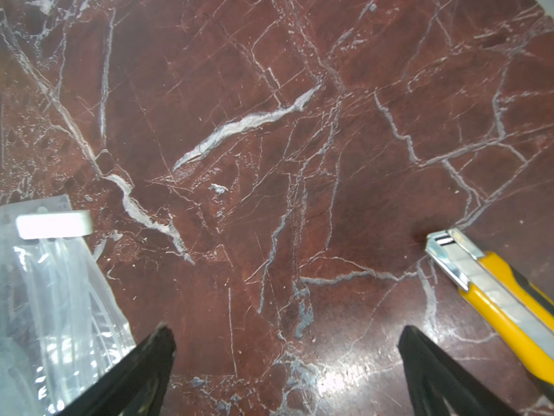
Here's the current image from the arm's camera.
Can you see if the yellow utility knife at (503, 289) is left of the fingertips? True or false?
false
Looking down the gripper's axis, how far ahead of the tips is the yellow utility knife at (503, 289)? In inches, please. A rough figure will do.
about 1 in
